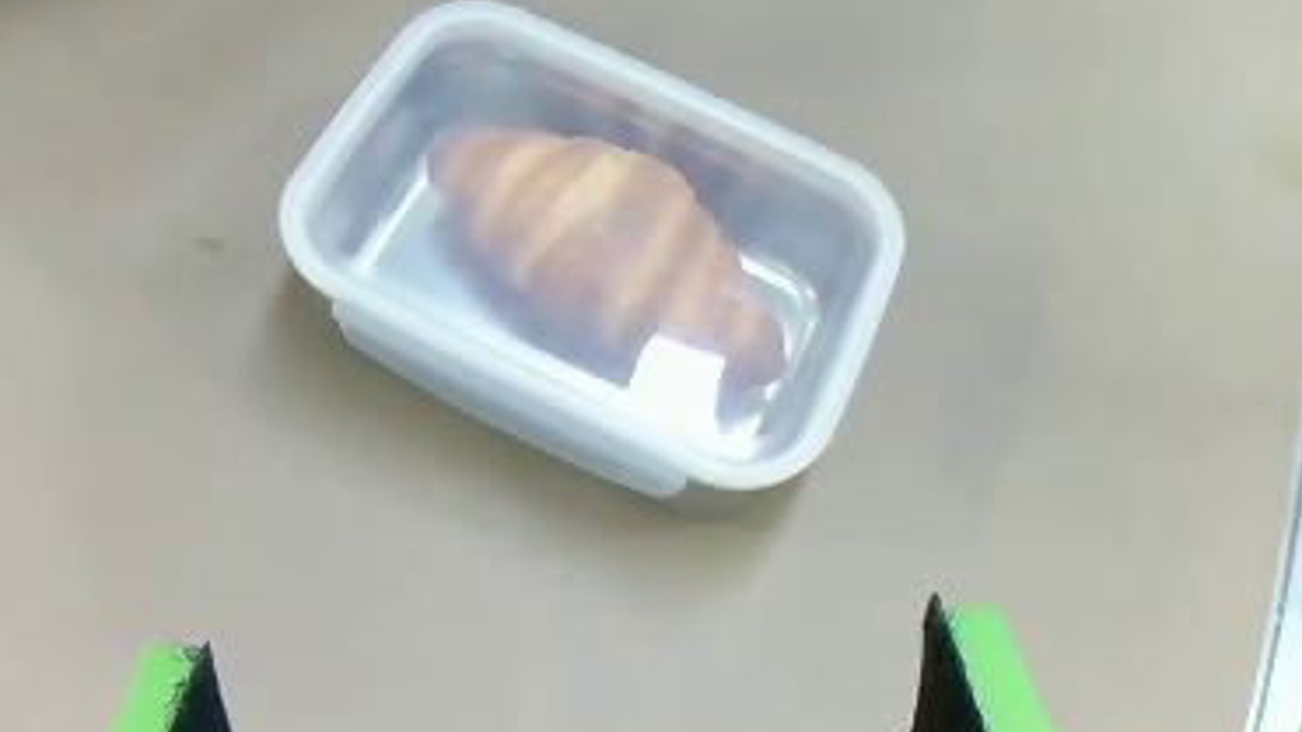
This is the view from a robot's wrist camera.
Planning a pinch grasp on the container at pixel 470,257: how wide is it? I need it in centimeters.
approximately 20.5 centimetres
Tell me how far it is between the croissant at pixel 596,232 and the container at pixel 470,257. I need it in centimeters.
approximately 4.8 centimetres
